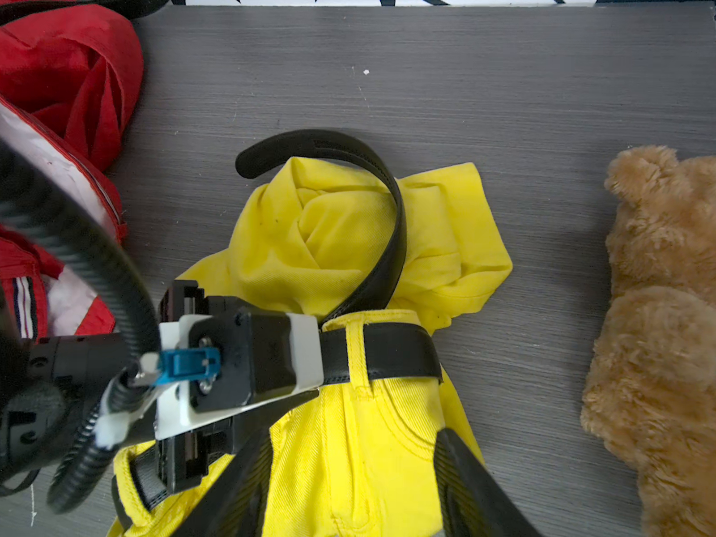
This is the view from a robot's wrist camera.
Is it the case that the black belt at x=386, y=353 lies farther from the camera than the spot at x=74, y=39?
no
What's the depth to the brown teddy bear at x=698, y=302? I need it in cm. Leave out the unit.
19
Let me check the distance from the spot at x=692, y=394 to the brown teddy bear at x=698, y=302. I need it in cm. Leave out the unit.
5
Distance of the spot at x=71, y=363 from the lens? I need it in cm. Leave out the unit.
15
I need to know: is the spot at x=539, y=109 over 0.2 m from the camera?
yes
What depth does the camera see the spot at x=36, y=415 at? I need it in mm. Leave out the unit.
128
